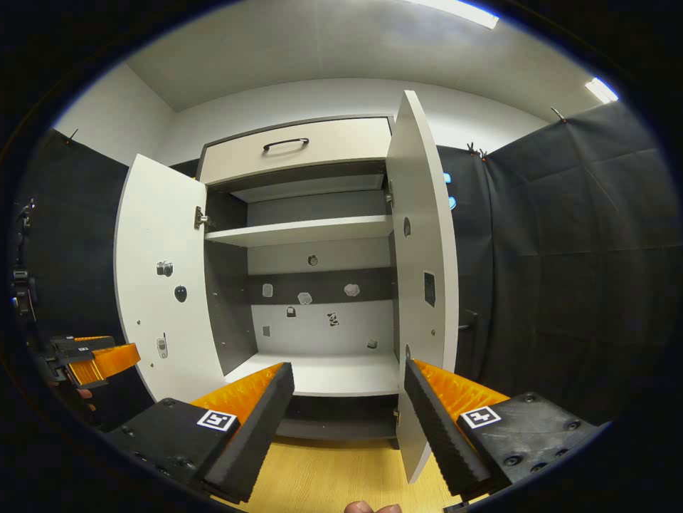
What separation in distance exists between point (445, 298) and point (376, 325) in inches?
21.95

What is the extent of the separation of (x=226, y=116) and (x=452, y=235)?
1.514 meters

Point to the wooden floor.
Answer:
(331, 477)

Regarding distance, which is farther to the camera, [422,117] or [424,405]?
[422,117]

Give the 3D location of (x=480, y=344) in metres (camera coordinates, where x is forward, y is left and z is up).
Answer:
(0.859, -0.657, -0.469)

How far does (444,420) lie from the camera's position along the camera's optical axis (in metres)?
0.062

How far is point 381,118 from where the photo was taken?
17.60 inches

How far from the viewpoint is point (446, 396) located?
82mm

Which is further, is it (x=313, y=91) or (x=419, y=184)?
(x=313, y=91)

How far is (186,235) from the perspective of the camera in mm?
412

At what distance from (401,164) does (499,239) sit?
2.691 ft

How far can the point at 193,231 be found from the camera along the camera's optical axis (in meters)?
0.437

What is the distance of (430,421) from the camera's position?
73 millimetres

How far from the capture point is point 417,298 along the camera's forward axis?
0.297m

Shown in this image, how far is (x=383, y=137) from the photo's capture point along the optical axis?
43.7 centimetres

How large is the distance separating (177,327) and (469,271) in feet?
3.397

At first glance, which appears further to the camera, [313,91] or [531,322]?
[313,91]

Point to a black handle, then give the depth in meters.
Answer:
(287,142), 0.459 meters

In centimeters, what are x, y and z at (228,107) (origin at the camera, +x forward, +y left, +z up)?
(102.8, 72.8, 108.2)
